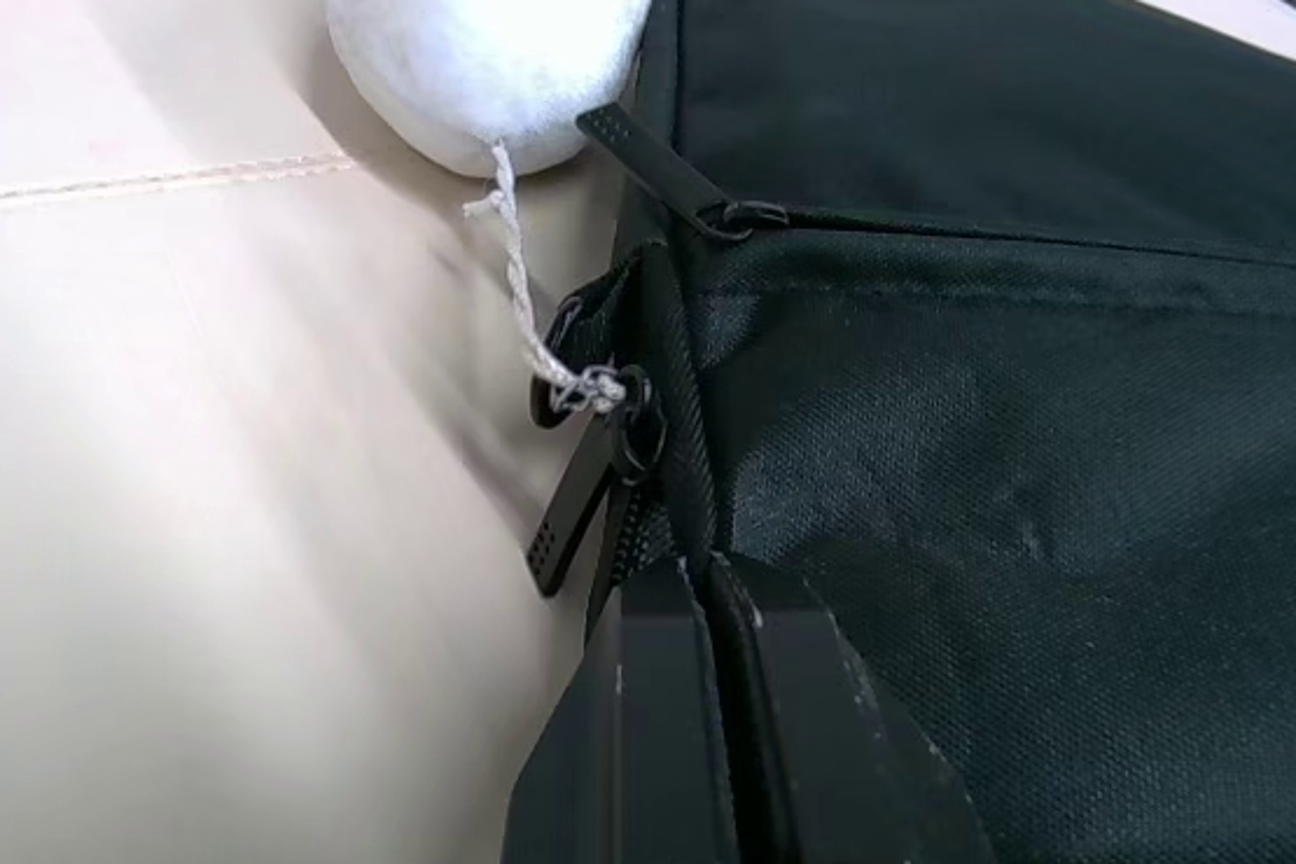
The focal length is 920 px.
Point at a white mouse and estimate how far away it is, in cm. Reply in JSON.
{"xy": [479, 43], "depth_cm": 14.5}
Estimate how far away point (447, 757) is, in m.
0.104
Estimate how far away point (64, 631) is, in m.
0.102
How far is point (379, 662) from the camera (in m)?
0.109
